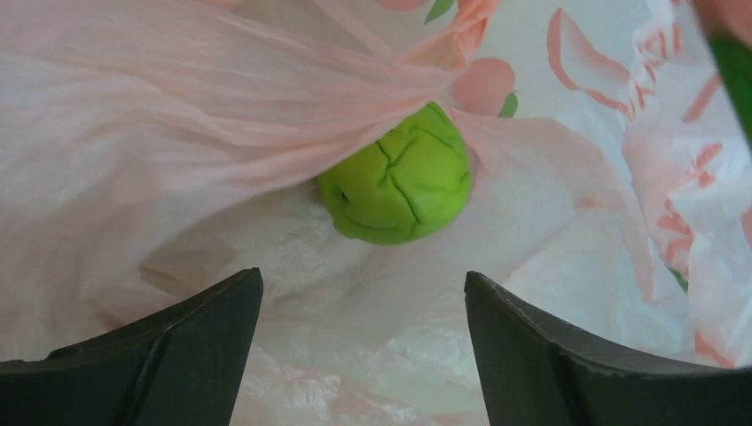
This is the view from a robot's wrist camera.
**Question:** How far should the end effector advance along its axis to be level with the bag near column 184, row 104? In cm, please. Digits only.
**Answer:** 4.2

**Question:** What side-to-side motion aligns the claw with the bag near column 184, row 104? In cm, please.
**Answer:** 6.4 left

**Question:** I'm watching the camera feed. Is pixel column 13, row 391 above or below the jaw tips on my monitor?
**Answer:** below

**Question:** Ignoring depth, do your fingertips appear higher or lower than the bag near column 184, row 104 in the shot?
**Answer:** lower

